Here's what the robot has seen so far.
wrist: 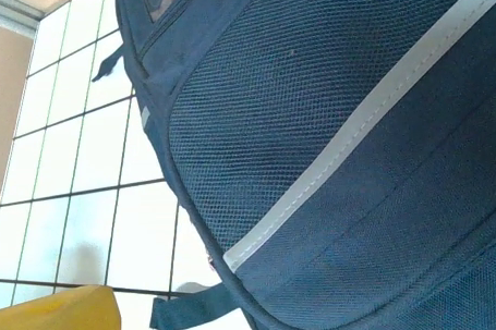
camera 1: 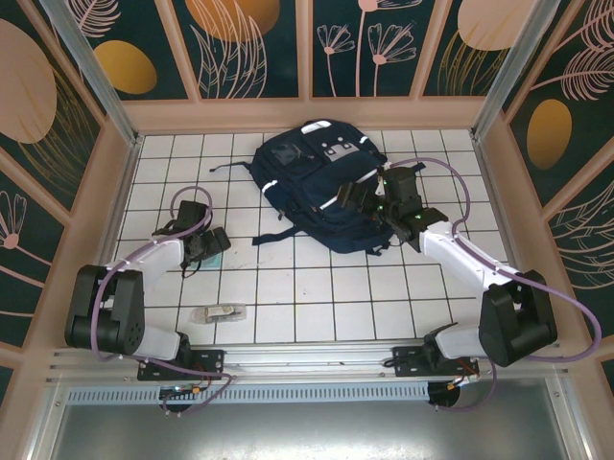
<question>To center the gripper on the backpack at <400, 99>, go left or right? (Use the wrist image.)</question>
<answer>Right.</answer>
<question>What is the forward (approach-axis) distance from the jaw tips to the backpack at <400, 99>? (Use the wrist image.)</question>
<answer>Around 7.7 centimeters.</answer>
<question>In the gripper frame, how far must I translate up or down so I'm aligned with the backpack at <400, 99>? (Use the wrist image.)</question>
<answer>Up by 1.9 centimeters.</answer>
